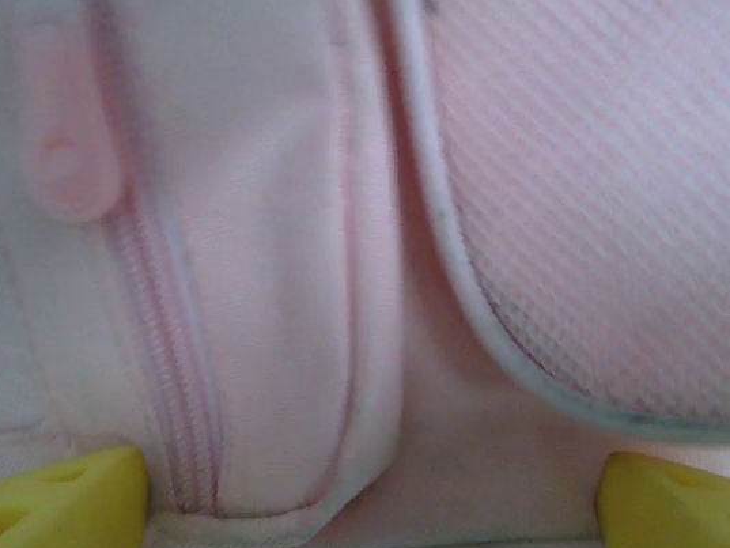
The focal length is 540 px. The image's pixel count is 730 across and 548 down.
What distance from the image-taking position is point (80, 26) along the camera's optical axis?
0.076 metres

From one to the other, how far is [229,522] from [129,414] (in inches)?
1.01

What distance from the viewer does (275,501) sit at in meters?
0.090

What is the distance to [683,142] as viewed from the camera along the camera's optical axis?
75mm

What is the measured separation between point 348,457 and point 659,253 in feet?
0.189

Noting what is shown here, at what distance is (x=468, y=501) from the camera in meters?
0.095

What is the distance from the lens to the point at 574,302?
81 millimetres

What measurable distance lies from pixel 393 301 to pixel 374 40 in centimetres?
3.8

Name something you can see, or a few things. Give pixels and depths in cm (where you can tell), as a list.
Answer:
- pink zip (165, 363): 8.6 cm
- mesh pocket (627, 186)

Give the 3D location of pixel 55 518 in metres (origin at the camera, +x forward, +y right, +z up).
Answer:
(0.069, -0.040, -0.032)

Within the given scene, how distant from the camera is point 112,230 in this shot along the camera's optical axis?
82mm

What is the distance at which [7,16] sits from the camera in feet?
0.252

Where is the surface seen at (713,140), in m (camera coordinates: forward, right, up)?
(0.075, 0.049, 0.019)

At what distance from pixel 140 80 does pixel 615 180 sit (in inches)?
2.74

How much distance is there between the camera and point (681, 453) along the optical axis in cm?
9.2
